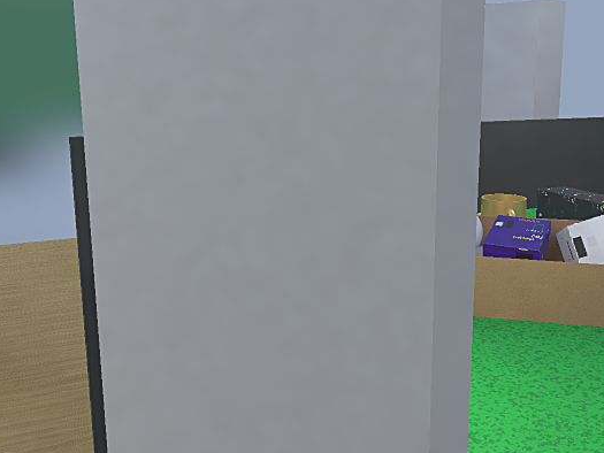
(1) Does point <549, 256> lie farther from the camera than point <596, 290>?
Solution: Yes
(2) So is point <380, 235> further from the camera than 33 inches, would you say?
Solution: No
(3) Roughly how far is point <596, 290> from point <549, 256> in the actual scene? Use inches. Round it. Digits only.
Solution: 10
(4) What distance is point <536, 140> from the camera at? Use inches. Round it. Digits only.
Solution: 70
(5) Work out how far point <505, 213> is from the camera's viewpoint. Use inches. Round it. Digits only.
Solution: 47
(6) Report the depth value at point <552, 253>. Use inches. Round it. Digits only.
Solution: 44
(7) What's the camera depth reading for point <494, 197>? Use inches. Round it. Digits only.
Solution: 49
